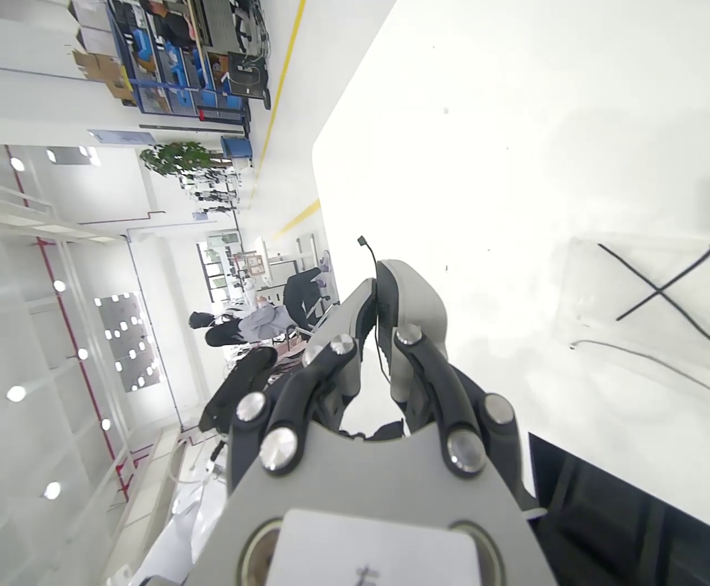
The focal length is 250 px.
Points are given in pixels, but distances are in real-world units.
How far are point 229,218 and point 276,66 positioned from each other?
165.39 inches

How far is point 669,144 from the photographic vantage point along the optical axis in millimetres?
168

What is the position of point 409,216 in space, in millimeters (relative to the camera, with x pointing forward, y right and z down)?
(416, 55, -97)

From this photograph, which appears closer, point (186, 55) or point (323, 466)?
point (323, 466)

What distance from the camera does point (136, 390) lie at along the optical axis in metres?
5.34

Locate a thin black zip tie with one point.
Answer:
(370, 253)

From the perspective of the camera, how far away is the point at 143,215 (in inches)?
209.43

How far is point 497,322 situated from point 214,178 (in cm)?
646.2

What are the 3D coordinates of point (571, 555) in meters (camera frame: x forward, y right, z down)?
(0.496, 0.395, 0.571)

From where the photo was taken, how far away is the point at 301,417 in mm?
63

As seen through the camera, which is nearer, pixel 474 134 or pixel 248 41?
pixel 474 134

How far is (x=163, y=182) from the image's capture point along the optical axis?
532.5 centimetres

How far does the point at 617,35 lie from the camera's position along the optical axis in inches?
6.90

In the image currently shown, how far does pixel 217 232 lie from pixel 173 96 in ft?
9.53

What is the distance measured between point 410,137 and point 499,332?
303mm

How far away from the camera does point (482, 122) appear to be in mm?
273

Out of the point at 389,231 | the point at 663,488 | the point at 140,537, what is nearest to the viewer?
the point at 663,488

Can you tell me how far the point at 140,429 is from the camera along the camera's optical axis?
5.33 meters
